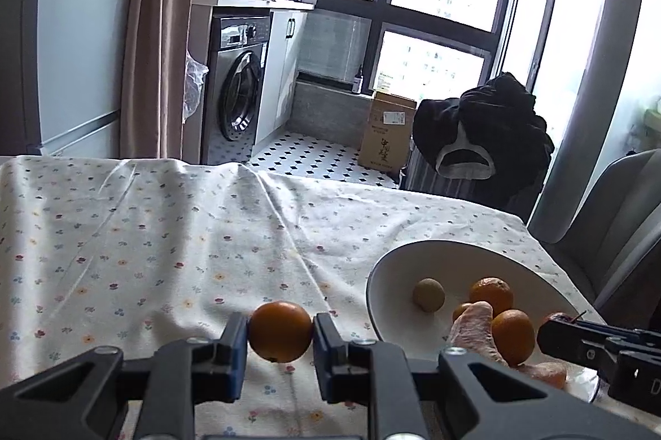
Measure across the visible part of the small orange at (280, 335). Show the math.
Real size ~ 2.2 cm
Opposite edges: (280, 301), (280, 362)
Size in the image = 362 - 301 = 61 px
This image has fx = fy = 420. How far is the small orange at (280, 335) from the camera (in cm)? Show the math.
Depth = focal length * real size / size in the image = 420 * 2.2 / 61 = 15.1 cm
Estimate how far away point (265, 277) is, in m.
0.345
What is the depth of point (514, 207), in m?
1.199
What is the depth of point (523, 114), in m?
1.059
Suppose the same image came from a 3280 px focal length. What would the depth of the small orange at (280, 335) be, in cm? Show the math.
Depth = focal length * real size / size in the image = 3280 * 2.2 / 61 = 118.3 cm
